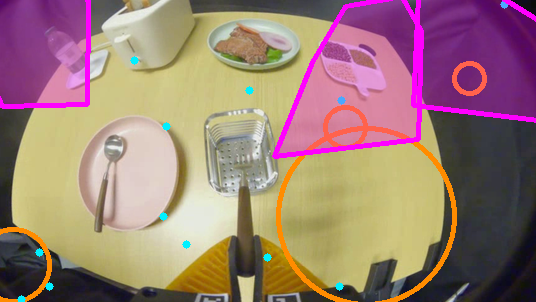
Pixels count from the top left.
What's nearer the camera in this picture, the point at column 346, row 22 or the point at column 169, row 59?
The point at column 169, row 59

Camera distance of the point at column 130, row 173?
285 mm

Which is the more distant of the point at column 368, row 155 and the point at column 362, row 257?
The point at column 368, row 155

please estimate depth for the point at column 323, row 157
336 mm

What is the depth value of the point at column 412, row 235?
299 mm

